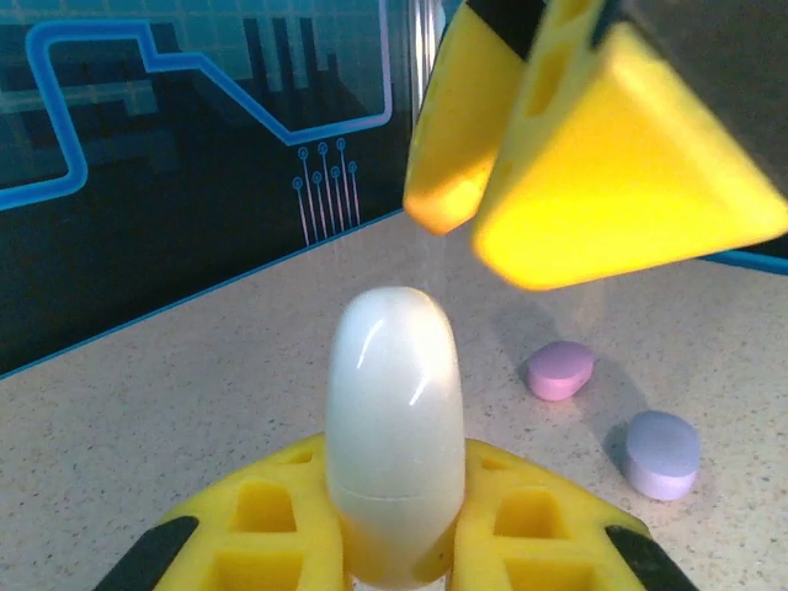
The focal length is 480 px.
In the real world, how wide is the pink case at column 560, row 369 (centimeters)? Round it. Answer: 5 cm.
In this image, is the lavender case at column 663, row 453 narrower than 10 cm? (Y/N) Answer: Y.
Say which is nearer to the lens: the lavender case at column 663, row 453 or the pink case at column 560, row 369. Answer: The lavender case.
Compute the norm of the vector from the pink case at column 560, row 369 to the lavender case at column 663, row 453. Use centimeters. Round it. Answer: 9 cm.
